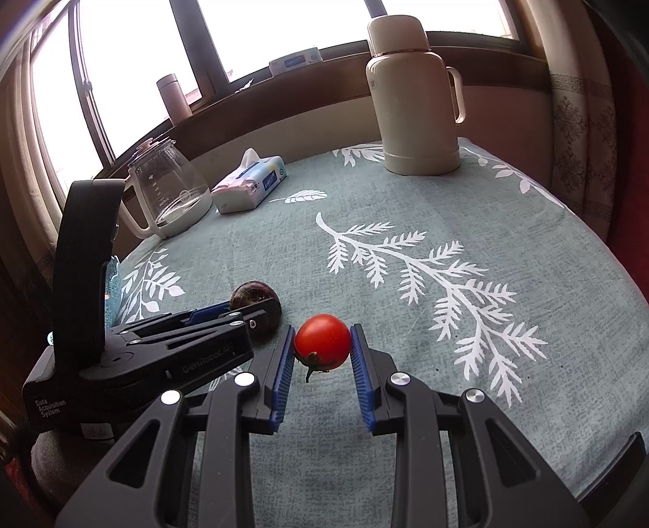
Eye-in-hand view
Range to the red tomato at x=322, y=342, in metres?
Approx. 0.107m.
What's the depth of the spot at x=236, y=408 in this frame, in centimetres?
Approx. 6.2cm.
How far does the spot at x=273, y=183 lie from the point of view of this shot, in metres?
Approx. 0.431m.
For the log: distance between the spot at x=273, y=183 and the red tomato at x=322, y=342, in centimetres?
Approx. 38.5cm.
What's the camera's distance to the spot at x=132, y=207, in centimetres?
Approx. 64.5cm.
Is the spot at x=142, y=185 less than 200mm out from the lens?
No.
